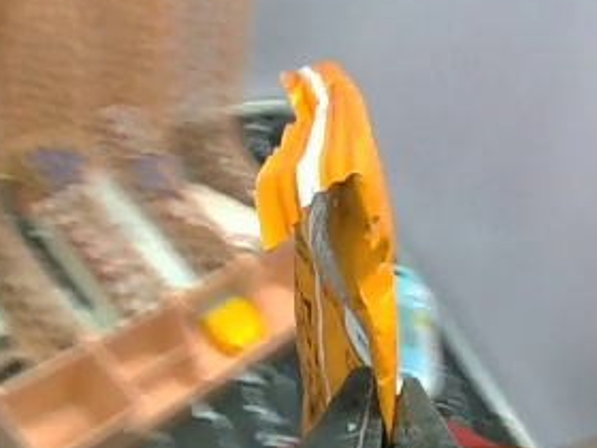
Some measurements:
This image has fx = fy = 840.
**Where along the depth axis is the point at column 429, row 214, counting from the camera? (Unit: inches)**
36.9in.

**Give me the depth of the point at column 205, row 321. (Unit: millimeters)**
731mm.

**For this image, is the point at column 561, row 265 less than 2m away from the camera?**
Yes.

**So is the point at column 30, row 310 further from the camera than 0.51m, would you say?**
Yes.

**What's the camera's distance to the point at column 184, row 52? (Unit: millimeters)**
814mm.

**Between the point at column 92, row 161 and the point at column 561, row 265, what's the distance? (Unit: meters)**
0.463m.

